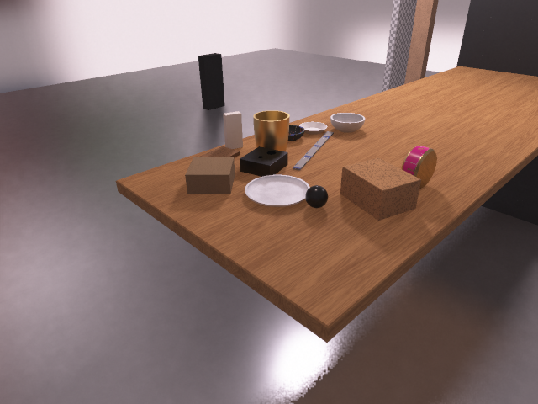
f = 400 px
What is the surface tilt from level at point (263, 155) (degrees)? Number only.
0
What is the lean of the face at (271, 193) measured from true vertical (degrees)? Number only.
90
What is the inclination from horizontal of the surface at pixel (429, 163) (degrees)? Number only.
90
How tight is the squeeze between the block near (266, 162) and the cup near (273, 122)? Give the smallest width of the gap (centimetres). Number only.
1.1
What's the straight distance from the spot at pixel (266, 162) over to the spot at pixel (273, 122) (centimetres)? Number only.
11.4
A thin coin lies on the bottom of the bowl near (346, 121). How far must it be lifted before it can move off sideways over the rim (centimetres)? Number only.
3.2
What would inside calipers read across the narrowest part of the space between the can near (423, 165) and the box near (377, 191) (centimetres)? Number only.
2.4
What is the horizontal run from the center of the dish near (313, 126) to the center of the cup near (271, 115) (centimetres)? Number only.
19.0
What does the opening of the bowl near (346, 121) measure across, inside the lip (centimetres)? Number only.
8.6
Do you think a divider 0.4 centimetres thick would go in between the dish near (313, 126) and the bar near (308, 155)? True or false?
True
